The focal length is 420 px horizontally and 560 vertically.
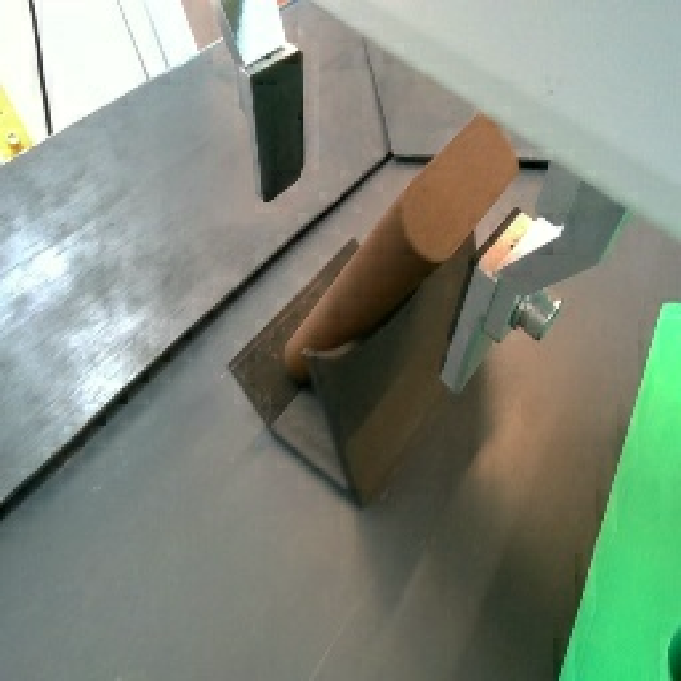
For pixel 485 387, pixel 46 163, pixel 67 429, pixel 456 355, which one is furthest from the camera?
pixel 46 163

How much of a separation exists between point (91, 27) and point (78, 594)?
46.0 centimetres

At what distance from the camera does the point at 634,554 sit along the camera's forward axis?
11.0 cm

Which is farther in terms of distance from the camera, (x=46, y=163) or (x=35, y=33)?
(x=35, y=33)

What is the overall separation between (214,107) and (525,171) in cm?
31.6

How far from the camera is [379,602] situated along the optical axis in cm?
17.7

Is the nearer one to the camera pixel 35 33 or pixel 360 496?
pixel 360 496

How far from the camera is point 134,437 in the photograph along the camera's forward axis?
31.2 cm

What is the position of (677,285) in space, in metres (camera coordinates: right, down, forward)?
(0.194, -0.024, 0.233)

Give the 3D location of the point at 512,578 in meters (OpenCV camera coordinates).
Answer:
(0.072, 0.071, 0.166)

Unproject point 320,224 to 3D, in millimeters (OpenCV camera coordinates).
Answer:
(-13, -94, 442)

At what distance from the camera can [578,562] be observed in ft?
0.53

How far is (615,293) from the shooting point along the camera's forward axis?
9.60 inches

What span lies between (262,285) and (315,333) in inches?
7.71

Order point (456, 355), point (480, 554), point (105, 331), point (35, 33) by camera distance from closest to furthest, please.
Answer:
point (456, 355) → point (480, 554) → point (105, 331) → point (35, 33)

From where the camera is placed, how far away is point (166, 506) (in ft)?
0.83

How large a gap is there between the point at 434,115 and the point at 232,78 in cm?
22.3

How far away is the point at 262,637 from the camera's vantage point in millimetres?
184

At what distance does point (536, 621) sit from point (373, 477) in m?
0.08

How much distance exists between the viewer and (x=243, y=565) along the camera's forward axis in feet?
0.69

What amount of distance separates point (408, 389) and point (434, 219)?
0.296 ft

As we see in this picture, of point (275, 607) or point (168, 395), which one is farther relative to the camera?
point (168, 395)

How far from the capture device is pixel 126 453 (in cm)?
30.2
